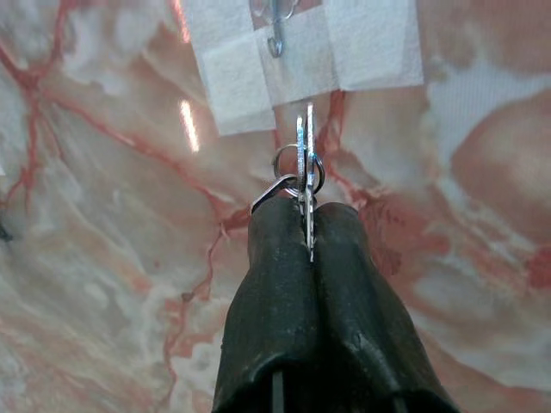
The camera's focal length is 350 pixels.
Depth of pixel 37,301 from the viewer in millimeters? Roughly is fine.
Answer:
about 347 millimeters
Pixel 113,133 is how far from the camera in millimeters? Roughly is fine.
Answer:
about 210 millimeters
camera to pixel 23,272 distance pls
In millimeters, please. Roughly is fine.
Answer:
about 328 millimeters
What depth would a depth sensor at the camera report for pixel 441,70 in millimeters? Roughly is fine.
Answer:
about 135 millimeters
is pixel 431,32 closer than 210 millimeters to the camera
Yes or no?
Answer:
yes
